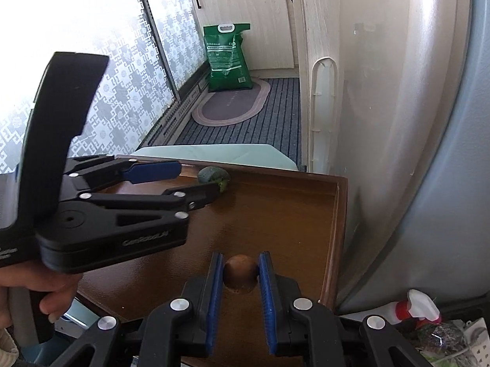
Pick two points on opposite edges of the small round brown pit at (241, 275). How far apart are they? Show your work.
Real size ≈ 2.0 cm
Opposite edges: (241, 254), (241, 293)
Size in the image = 293 − 254 = 39 px
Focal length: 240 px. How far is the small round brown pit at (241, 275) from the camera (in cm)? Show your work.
Distance from the camera = focal length × real size ÷ size in the image = 240 × 2.0 ÷ 39 = 12.3 cm
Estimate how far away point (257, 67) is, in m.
1.34
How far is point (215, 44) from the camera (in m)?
1.19
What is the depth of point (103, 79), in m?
0.64
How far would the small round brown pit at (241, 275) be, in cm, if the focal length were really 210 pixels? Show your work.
Distance from the camera = focal length × real size ÷ size in the image = 210 × 2.0 ÷ 39 = 10.8 cm
